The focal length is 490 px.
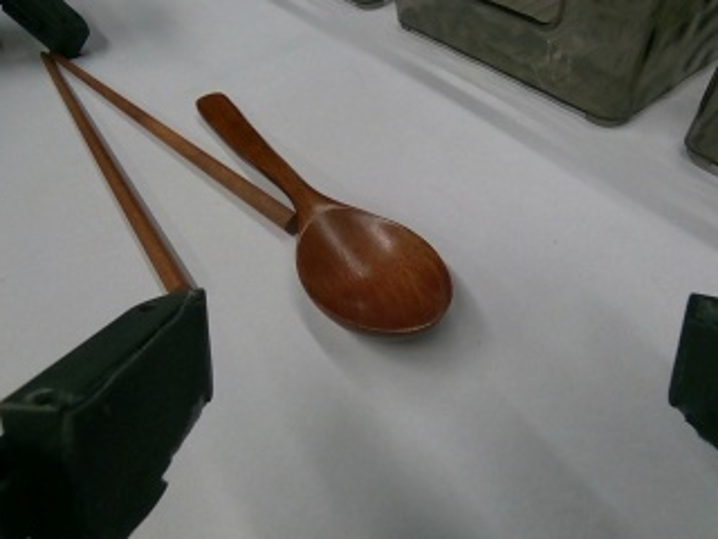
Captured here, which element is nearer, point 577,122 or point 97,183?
point 577,122

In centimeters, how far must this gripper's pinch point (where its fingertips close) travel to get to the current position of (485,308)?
4.8

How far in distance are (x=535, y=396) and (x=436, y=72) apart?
0.173 m

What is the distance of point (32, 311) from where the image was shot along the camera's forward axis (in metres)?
0.186

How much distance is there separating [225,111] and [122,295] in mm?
104

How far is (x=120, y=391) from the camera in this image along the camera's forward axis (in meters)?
0.063

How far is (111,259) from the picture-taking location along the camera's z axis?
0.644ft

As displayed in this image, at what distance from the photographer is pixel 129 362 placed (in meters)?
0.065

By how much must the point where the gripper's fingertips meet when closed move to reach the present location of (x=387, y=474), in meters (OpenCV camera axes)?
(-0.009, 0.047, 0.016)

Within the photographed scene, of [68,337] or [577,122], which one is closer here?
[68,337]

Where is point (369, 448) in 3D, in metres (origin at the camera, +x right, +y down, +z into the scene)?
(0.003, 0.048, 0.133)

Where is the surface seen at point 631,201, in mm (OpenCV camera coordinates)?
(99, -25, 170)

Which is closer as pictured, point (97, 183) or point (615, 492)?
point (615, 492)

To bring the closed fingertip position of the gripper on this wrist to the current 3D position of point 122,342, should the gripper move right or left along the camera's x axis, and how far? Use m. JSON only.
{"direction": "left", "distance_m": 0.048}

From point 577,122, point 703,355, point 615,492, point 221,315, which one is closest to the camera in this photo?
point 703,355

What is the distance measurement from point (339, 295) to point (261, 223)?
0.200 ft

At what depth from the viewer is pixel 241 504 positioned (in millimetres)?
129

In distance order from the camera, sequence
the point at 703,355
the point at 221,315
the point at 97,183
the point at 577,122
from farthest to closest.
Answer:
the point at 97,183 > the point at 577,122 > the point at 221,315 > the point at 703,355

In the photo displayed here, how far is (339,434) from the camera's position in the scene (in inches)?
5.37

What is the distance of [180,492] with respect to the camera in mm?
134

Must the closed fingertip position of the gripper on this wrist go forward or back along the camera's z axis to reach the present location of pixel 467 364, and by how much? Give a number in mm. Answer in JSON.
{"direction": "forward", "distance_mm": 31}

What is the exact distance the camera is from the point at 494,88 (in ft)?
0.738

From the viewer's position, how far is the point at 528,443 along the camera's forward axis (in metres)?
0.125

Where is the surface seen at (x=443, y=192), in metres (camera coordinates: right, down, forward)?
(0.033, -0.030, 0.189)

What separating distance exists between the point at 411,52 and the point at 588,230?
0.483 ft

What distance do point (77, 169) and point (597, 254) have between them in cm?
23.3

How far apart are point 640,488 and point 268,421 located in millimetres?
99
